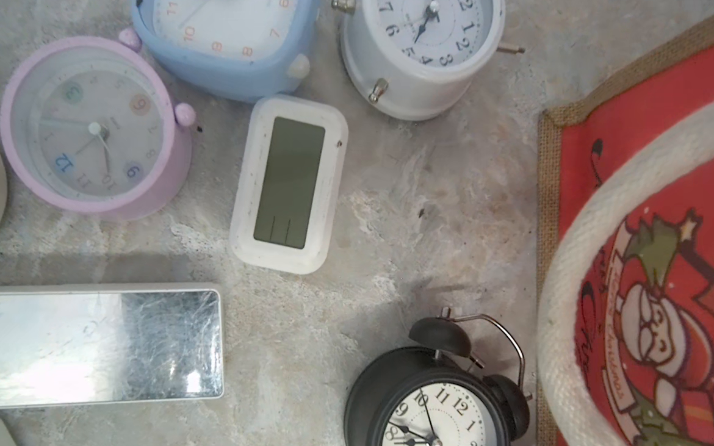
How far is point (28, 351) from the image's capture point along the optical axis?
20.1cm

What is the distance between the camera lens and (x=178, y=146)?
219 millimetres

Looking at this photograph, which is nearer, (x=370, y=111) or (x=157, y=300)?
(x=157, y=300)

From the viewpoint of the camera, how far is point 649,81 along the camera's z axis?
0.215 m

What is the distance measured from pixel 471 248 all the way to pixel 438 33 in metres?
0.121

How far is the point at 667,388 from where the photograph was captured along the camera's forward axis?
17.2cm

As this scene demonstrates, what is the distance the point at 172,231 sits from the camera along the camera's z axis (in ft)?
0.788

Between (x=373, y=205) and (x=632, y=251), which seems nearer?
(x=632, y=251)

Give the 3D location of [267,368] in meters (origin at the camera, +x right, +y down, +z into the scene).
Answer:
(-0.055, 0.084, 0.241)

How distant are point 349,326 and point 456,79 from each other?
0.145 m

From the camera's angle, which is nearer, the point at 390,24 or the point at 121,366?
the point at 121,366

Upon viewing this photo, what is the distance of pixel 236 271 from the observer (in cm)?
24.4

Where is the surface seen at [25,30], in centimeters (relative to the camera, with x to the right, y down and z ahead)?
(-18.9, -10.2, 23.8)

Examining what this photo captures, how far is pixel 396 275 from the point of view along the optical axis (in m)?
0.259

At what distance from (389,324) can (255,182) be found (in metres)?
0.115

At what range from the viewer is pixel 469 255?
0.881ft

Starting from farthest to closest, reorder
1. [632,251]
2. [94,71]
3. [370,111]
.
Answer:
[370,111], [94,71], [632,251]

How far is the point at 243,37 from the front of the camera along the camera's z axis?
0.733ft

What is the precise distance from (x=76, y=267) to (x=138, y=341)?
6.1cm

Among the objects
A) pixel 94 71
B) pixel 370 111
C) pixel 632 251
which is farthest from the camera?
pixel 370 111

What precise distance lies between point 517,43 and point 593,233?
18.0 cm

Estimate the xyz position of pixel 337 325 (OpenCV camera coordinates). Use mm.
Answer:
(-13, 61, 251)

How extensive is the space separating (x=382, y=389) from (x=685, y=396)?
13.0cm
